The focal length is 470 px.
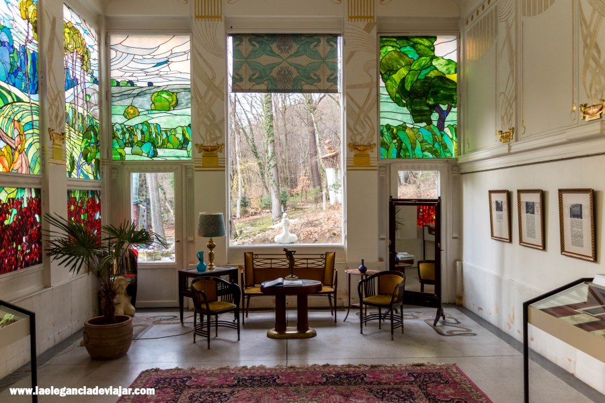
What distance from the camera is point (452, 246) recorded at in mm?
8805

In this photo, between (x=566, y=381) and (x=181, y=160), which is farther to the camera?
(x=181, y=160)

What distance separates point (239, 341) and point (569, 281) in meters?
4.25

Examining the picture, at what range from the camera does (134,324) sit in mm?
7484

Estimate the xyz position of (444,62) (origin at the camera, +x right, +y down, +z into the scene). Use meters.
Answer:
(2.69, -2.64, 8.80)

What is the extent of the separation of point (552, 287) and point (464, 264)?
9.56 ft

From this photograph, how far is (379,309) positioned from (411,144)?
11.3 ft

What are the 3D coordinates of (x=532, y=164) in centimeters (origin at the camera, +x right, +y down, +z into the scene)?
(302, -49, 609)

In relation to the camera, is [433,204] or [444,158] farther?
[444,158]

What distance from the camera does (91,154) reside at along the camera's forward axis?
806 cm

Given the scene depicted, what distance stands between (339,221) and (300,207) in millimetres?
811

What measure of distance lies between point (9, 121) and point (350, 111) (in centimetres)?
536

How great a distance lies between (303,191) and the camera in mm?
8930

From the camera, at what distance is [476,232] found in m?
8.05

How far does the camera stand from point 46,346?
623cm

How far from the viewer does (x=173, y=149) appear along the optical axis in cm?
877

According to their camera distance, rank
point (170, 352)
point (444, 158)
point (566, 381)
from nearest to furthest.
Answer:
1. point (566, 381)
2. point (170, 352)
3. point (444, 158)

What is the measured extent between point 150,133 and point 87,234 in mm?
3123

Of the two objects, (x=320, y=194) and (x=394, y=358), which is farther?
(x=320, y=194)

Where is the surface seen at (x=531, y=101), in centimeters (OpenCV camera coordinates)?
(299, -130, 608)

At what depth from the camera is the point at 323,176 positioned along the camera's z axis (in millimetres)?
8953

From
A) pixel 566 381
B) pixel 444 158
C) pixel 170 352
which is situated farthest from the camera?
pixel 444 158

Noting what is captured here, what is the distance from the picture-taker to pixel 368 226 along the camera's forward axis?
8.60 metres
